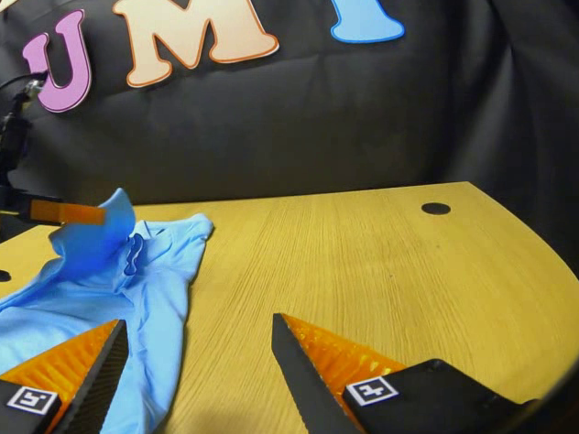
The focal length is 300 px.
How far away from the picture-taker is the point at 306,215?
54.3 cm

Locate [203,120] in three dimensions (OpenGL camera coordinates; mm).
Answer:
(-183, 246, -603)

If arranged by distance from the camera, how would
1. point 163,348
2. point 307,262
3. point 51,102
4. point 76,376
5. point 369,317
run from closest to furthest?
point 76,376 < point 163,348 < point 369,317 < point 307,262 < point 51,102

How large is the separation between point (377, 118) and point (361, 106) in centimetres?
4.6

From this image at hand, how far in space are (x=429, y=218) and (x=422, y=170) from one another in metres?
0.211

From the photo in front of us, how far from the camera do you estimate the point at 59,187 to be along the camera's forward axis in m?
0.694

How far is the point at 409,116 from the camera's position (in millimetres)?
575

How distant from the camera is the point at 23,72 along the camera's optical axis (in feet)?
1.646

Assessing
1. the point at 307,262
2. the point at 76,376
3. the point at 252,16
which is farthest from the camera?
the point at 252,16

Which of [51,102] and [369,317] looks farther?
[51,102]

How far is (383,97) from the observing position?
0.560 meters

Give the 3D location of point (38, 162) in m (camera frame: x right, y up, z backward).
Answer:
(-0.763, 0.188, -0.651)

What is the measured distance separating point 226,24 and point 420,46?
0.436 meters

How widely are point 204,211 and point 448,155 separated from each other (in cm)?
58.5

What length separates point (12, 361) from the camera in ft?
0.583

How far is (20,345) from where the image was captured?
0.205 meters

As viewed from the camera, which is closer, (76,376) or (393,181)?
(76,376)

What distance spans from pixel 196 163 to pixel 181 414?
0.596 metres

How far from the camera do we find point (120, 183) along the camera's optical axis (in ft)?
2.253

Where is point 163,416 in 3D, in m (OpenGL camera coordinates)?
(-0.081, -0.185, -0.168)

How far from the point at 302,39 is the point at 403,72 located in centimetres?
23.0

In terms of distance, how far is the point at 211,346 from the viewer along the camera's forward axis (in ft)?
0.841

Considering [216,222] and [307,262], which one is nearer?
[307,262]
